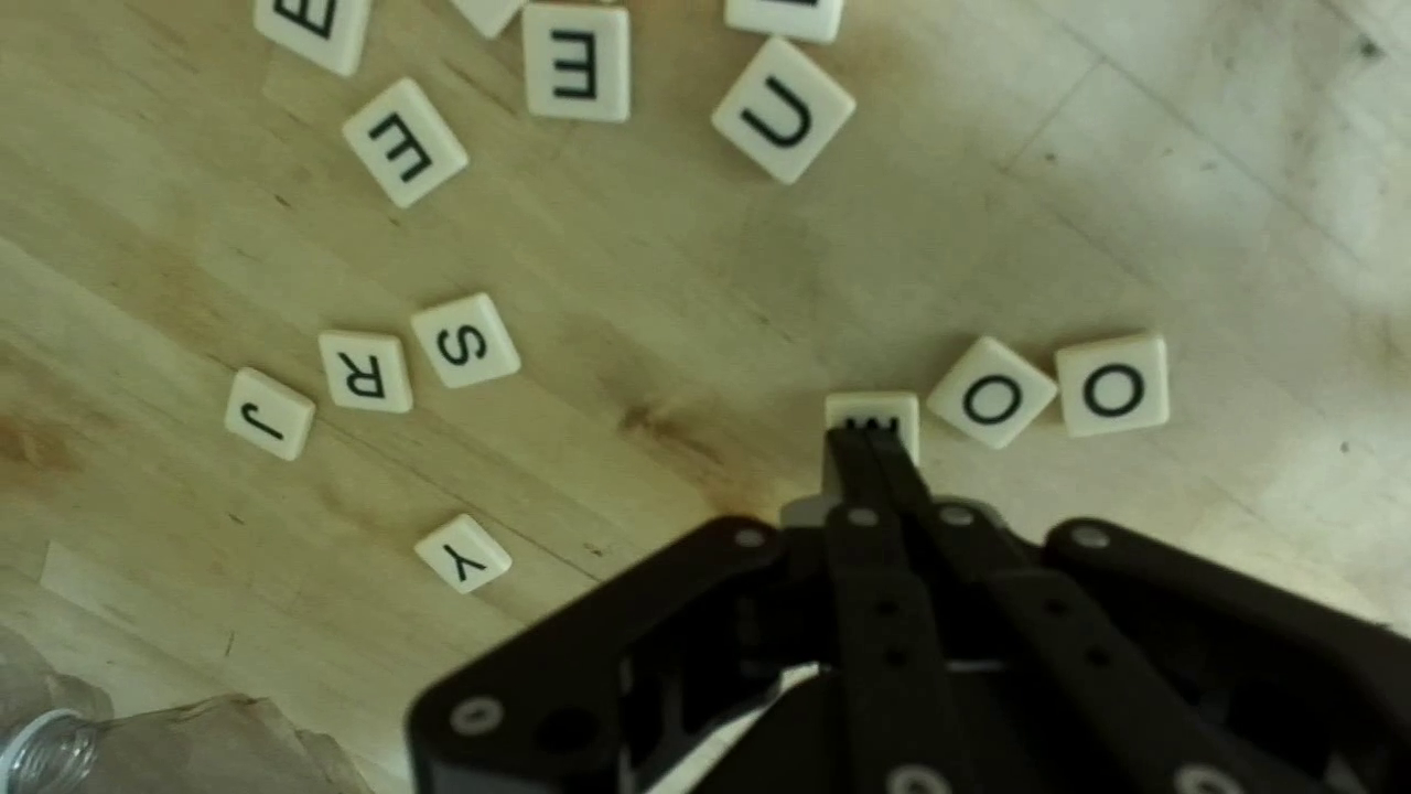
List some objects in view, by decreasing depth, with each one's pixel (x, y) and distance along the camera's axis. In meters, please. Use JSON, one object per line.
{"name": "clear plastic bottle", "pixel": [51, 730], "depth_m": 0.251}
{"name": "white letter tile", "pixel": [460, 551], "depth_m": 0.206}
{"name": "white letter tile", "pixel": [271, 416], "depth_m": 0.195}
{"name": "white letter tile", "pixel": [364, 371], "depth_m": 0.184}
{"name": "white letter tile", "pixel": [466, 341], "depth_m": 0.175}
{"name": "white letter tile", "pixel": [992, 394], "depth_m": 0.163}
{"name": "white letter tile", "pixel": [1121, 384], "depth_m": 0.158}
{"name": "white letter tile", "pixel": [408, 148], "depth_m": 0.156}
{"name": "white letter tile", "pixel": [577, 57], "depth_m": 0.143}
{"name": "white letter tile", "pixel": [784, 109], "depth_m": 0.141}

